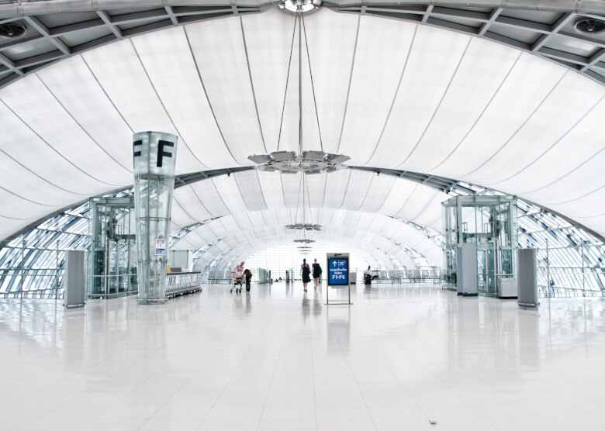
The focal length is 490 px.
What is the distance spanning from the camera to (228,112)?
26703mm

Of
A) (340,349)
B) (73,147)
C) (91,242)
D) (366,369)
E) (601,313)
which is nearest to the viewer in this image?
(366,369)

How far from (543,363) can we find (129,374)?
5.59m

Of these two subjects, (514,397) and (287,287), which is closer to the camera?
(514,397)

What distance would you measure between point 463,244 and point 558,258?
35.0m

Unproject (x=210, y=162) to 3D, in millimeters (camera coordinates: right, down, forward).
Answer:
(-6391, -3694, 34125)

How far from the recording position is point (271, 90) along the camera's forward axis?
993 inches

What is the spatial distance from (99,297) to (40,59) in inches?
405

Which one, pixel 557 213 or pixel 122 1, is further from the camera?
pixel 557 213

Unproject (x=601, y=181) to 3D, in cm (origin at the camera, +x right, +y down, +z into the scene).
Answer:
(1685, -195, 2766)

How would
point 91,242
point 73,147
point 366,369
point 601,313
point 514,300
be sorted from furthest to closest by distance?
point 73,147
point 91,242
point 514,300
point 601,313
point 366,369

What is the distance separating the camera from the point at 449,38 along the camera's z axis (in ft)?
68.2

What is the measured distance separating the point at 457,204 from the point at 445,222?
8.70 ft

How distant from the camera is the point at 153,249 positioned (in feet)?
58.9

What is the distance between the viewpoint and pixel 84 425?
432cm

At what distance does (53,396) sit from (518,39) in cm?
2053

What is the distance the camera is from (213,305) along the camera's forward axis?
18.1 m

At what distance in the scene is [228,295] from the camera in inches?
974

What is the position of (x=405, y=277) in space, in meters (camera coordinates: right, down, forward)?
(10.00, 6.08, 47.75)

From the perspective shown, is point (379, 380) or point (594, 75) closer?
point (379, 380)

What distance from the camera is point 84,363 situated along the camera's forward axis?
275 inches

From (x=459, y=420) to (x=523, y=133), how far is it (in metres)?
24.5

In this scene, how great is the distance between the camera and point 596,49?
19.0 m
